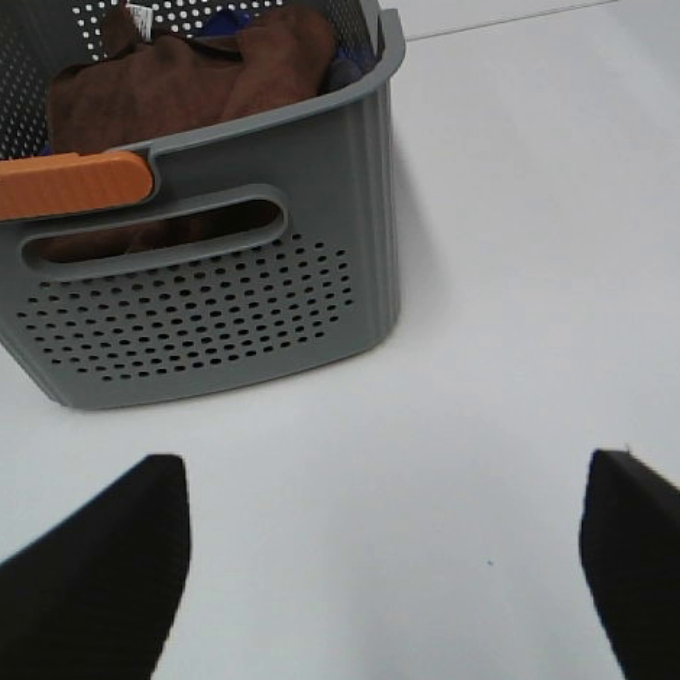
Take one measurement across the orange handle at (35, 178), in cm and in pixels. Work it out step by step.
Physical size ≈ 2.5 cm
Edge pixels: (33, 158), (39, 215)
Size in pixels = √((39 − 33)² + (215 − 158)²) = 57 px
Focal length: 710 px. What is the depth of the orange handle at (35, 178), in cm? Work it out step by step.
Depth = focal length × physical size / size in pixels = 710 × 2.5 / 57 = 31.1 cm
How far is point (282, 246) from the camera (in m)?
0.359
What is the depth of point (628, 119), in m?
0.599
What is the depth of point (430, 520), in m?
0.384
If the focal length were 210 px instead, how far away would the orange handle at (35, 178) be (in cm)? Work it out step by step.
Depth = focal length × physical size / size in pixels = 210 × 2.5 / 57 = 9.2 cm
